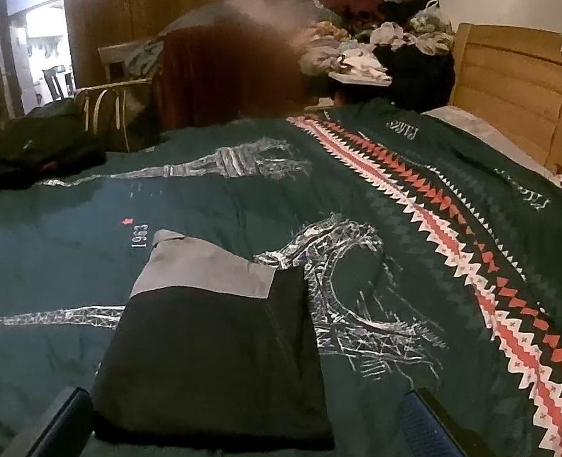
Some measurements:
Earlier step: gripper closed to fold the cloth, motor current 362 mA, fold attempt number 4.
Q1. What's the depth of the folded black-and-grey garment seen at (216, 359) in this frame, in cm?
A1. 38.8

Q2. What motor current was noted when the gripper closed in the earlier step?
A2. 362 mA

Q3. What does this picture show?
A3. It shows a folded black and grey garment lying on a patterned dark green bed cover in a cluttered room.

Q4. How far is the surface at (74, 423) from where the picture was taken, in cm?
A4. 7.8

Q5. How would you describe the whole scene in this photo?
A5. A black garment with a grey band lies folded on a dark green bed cover decorated with white line drawings and a red and white zigzag stripe. Behind it are bags, a reddish-brown object and a heap of clothes, with a wooden headboard on the right. Dark gripper fingers show at the bottom corners.

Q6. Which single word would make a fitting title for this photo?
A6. Laundry

